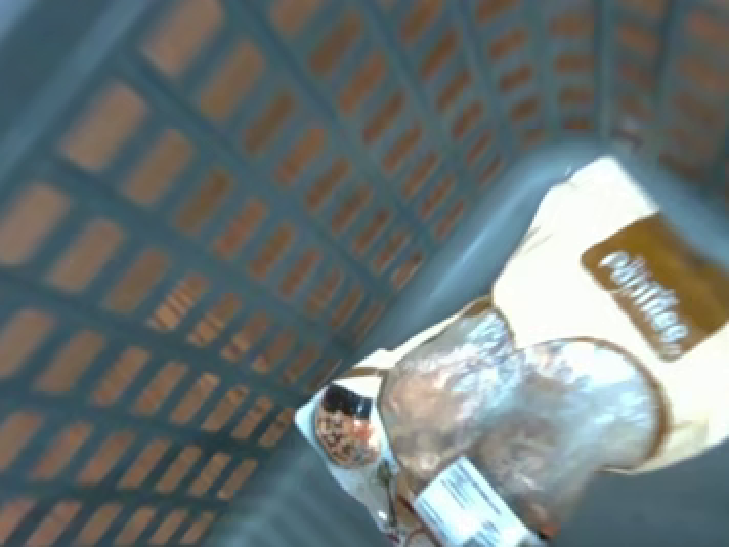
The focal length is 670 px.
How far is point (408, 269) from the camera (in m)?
0.364
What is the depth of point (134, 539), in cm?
32.4
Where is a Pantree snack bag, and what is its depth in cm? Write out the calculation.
Location: (619, 359)
Opposite edges: (389, 540), (707, 262)
Size in the image = √((707 - 389)² + (540 - 262)²) = 422 px
Actual size ≈ 21.8 cm
Depth = focal length × actual size / size in the image = 670 × 21.8 / 422 = 34.6 cm
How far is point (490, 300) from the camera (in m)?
0.347
